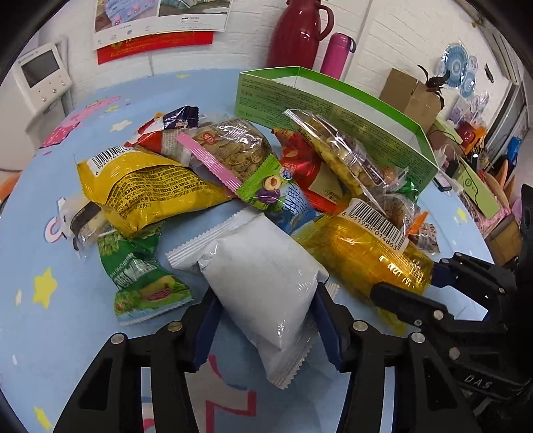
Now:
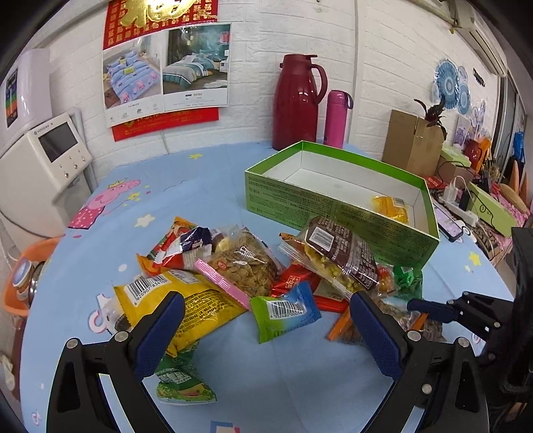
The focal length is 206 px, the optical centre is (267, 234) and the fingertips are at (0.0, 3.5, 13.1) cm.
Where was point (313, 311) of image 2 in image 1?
[309, 205]
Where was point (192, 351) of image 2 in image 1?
[156, 237]
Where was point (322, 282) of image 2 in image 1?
[320, 175]
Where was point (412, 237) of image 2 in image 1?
[412, 159]
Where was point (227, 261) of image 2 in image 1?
[215, 134]
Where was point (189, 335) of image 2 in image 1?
[157, 208]
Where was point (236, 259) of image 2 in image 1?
[225, 134]
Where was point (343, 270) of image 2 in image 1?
[351, 154]
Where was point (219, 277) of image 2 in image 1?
[203, 153]
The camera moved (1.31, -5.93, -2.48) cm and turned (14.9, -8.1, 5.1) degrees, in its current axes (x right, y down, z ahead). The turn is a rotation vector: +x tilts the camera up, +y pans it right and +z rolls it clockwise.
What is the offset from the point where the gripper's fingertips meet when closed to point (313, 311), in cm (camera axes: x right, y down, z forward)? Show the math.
In image 1: (309, 205)
Lens distortion: too large to triangulate
Depth ≈ 18.1 cm
Right of the camera ≈ 4.3 cm
Down from the camera ≈ 7.3 cm
From the fingertips = (right, down, depth) - fingertips = (4.3, 7.3, 18.1) - (0.0, 3.5, 13.1) = (4.3, 3.8, 5.0) cm
Between the fingers? no
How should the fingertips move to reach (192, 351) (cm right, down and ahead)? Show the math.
In image 1: (156, 237)
Lens distortion: too large to triangulate
Depth ≈ 14.6 cm
Right of the camera ≈ -6.4 cm
Down from the camera ≈ 10.0 cm
From the fingertips = (right, down, depth) - fingertips = (-6.4, 10.0, 14.6) - (0.0, 3.5, 13.1) = (-6.4, 6.5, 1.5) cm
Between the fingers? no
